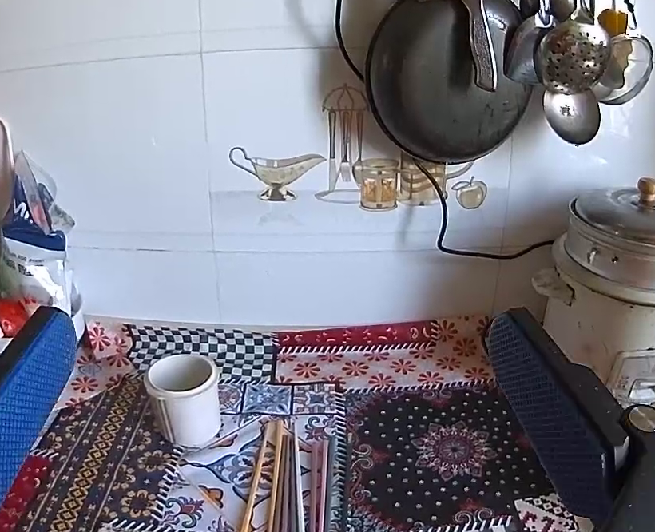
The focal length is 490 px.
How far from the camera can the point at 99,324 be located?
76.8 centimetres

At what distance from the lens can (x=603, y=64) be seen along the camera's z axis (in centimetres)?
53.7

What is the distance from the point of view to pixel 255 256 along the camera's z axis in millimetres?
735

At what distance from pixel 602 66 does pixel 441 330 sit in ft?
1.516

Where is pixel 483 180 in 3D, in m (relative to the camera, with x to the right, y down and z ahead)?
(0.231, -0.118, 0.692)

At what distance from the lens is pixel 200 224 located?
71.3 centimetres

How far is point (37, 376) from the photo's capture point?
0.292 feet

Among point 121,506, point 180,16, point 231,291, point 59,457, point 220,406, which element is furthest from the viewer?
point 231,291

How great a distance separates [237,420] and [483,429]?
325mm

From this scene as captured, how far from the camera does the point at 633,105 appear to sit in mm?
647

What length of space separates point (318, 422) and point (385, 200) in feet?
1.060

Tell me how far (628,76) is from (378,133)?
371 mm

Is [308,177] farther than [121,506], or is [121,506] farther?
[308,177]

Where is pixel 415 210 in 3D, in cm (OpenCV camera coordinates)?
(12.9, -7.8, 70.9)

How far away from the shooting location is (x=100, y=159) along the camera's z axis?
0.669 metres

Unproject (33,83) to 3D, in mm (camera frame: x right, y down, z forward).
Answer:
(-448, -264, 616)

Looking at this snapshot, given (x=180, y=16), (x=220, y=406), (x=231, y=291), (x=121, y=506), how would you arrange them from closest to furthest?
1. (x=121, y=506)
2. (x=180, y=16)
3. (x=220, y=406)
4. (x=231, y=291)

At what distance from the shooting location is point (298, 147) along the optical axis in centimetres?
66.8

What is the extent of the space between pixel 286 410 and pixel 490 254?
0.381m

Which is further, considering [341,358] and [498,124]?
[341,358]

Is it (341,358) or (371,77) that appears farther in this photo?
(341,358)

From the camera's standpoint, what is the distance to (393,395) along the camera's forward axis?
69.1cm

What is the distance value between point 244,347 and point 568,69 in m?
0.626
